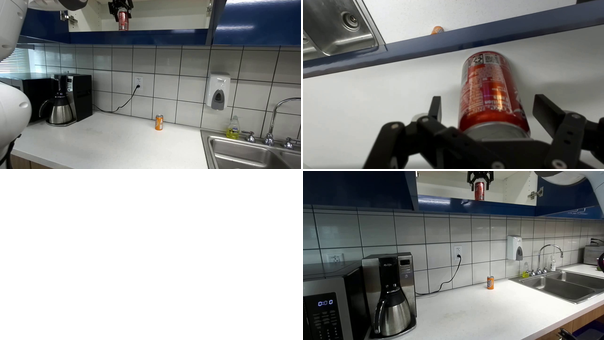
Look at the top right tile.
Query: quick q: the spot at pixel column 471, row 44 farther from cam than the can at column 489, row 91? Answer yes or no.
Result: Yes
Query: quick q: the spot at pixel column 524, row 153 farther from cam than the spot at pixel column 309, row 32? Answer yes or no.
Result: No
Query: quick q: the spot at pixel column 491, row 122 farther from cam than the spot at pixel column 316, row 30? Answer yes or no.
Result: No
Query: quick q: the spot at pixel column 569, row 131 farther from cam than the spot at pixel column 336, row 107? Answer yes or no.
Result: No
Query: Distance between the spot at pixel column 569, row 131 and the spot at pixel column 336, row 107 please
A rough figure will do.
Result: 31 cm
